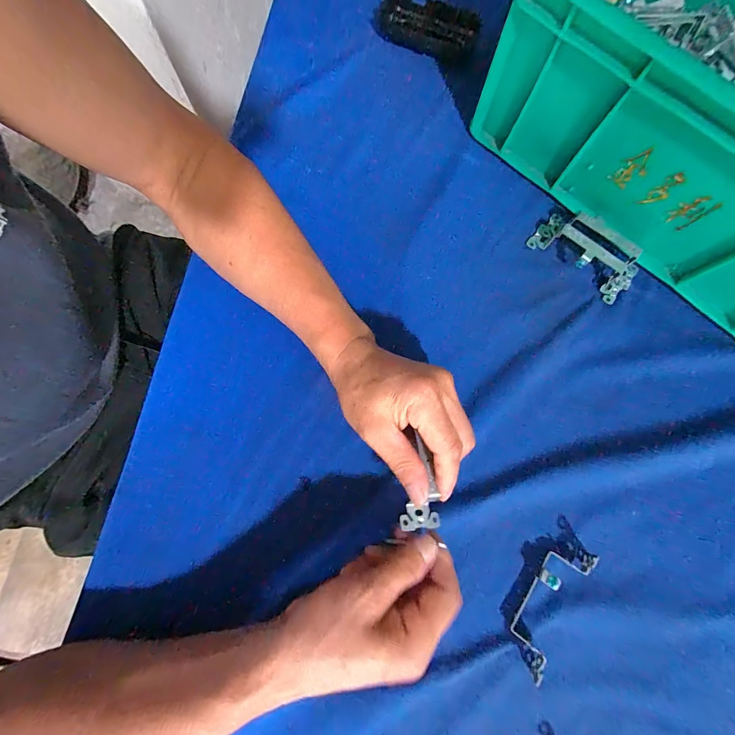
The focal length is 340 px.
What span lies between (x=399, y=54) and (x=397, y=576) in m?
0.536

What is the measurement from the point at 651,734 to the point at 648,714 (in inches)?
0.49

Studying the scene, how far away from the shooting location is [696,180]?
276 millimetres

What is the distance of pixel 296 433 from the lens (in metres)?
0.328

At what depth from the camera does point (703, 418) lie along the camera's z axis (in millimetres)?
320

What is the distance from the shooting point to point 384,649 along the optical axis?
20.7cm

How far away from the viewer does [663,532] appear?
12.15 inches

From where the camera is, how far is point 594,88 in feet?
0.898

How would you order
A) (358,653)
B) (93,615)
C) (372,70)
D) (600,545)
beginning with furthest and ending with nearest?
(372,70) > (600,545) > (93,615) > (358,653)

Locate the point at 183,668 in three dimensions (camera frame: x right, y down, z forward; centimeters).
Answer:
(-12.4, 20.4, 23.1)

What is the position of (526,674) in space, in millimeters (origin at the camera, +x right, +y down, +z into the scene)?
(129, 250, 277)

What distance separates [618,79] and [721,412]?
0.999 feet

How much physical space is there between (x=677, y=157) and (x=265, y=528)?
0.459m

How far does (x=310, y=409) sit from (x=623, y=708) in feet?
1.164

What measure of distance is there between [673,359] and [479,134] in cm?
31.0

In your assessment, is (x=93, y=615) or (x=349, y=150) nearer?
(x=93, y=615)

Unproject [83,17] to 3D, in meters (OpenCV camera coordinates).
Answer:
(-0.161, -0.198, 0.193)

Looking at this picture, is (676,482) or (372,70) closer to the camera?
(676,482)

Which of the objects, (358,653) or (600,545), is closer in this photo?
(358,653)

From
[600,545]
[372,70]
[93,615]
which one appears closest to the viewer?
[93,615]

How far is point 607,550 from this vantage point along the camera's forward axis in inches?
12.00

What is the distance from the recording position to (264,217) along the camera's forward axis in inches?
11.11

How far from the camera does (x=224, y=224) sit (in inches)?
11.08
